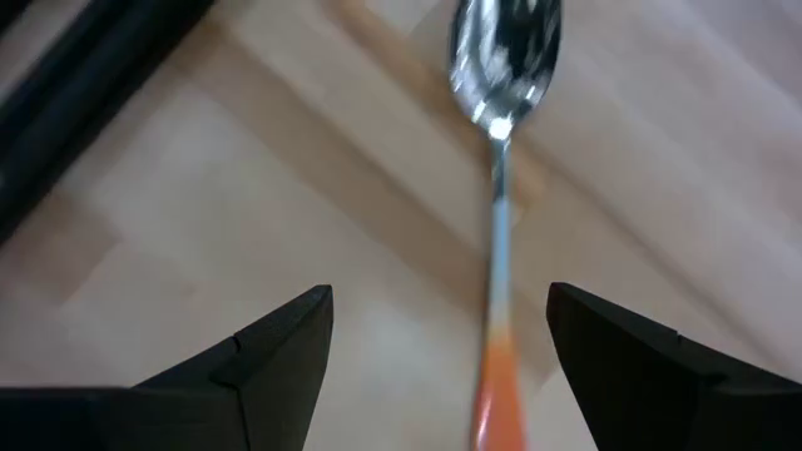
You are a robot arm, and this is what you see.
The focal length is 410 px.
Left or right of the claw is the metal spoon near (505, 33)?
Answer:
For the metal spoon near (505, 33), it's right.
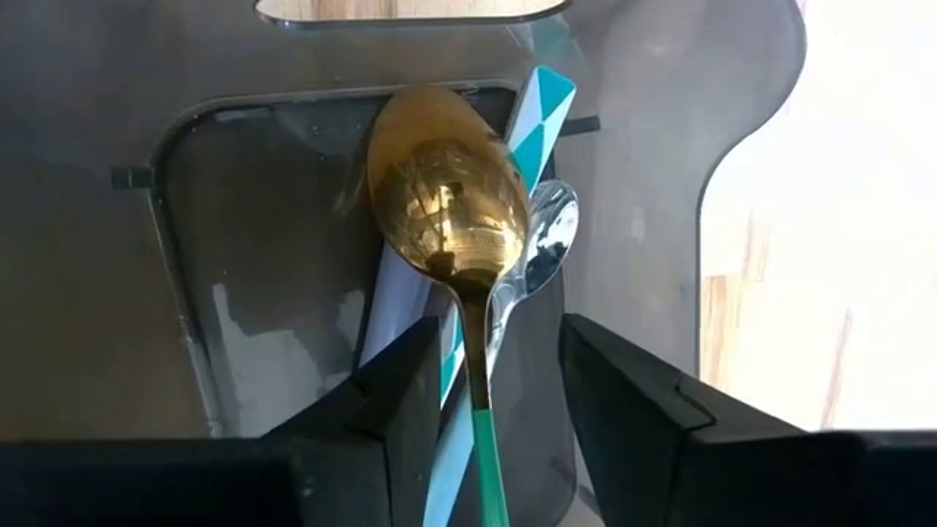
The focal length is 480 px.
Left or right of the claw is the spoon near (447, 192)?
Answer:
For the spoon near (447, 192), it's left.
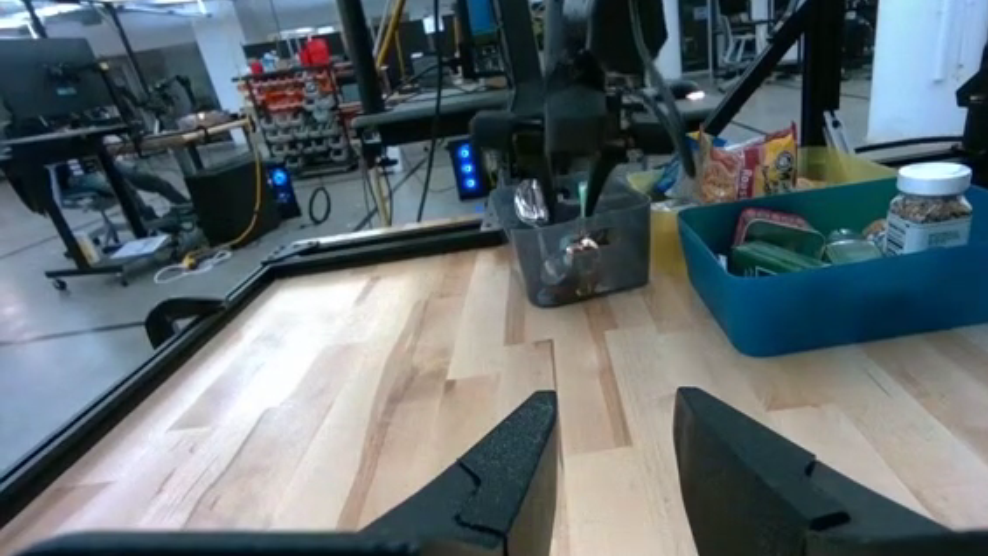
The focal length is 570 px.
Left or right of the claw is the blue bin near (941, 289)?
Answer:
For the blue bin near (941, 289), it's right.
